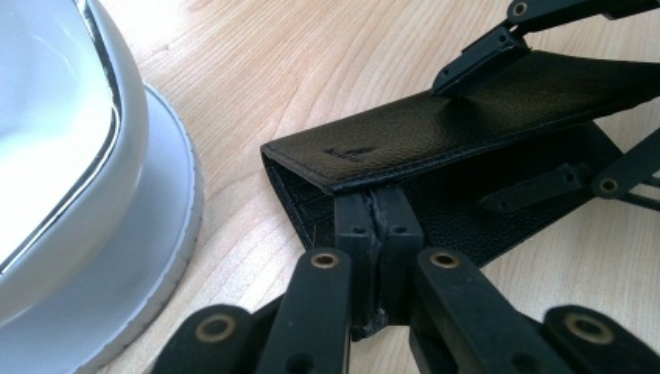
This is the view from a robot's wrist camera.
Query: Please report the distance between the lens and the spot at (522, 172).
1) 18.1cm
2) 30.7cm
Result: 1
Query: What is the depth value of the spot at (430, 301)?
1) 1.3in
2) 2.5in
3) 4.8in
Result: 2
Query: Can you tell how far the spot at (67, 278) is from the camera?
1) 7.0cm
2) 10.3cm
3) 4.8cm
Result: 2
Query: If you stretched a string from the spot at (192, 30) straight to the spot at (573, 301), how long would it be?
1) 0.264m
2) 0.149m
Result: 1
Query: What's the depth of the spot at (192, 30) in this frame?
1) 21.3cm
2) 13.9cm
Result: 1
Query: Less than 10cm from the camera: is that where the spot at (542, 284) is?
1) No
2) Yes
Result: 1
